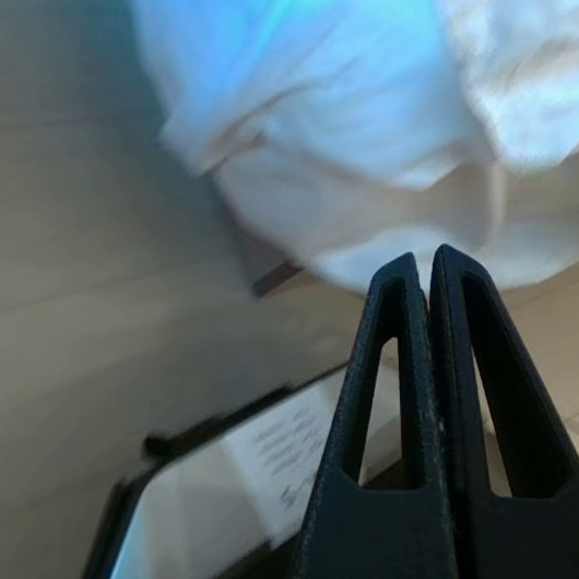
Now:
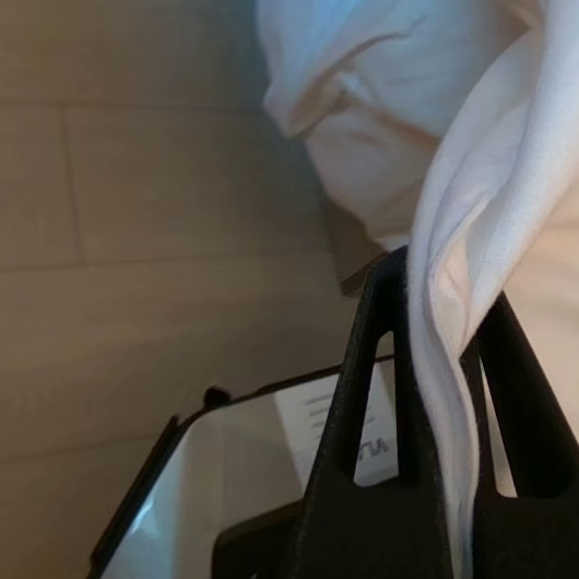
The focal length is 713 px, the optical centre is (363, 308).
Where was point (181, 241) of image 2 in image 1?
[78, 271]
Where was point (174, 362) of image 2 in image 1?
[93, 401]
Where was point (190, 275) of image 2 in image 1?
[94, 306]
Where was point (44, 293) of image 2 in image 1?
out of view
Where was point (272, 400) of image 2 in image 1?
[223, 441]
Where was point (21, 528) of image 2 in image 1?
out of view
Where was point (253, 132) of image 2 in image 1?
[135, 139]
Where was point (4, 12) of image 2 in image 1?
out of view
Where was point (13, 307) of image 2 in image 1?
out of view
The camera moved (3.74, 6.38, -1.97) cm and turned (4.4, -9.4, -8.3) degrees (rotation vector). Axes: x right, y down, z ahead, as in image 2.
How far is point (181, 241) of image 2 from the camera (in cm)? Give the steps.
In image 1: (78, 271)
Lens distortion: small
Corrected for the turn = (78, 271) rotated by (-4.4, 9.4, 8.3) degrees = (211, 296)
Shift in y = 296 - 241 = 55 px
Pixels from centre = 296 - 308 = -12 px
Depth = (focal length * move down - pixels from centre * move ahead) / shift = (713 * 6.38 - (-12) * (-1.97)) / 55 = (4548.94 - 23.64) / 55 = 4525.3 / 55 = 82.3 cm
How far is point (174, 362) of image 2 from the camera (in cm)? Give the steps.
In image 1: (93, 401)
Lens distortion: small
Corrected for the turn = (93, 401) rotated by (-4.4, 9.4, 8.3) degrees = (204, 421)
Shift in y = 421 - 362 = 59 px
Pixels from centre = 421 - 308 = 113 px
Depth = (focal length * move down - pixels from centre * move ahead) / shift = (713 * 6.38 - 113 * (-1.97)) / 59 = (4548.94 - (-222.61)) / 59 = 4771.55 / 59 = 80.9 cm
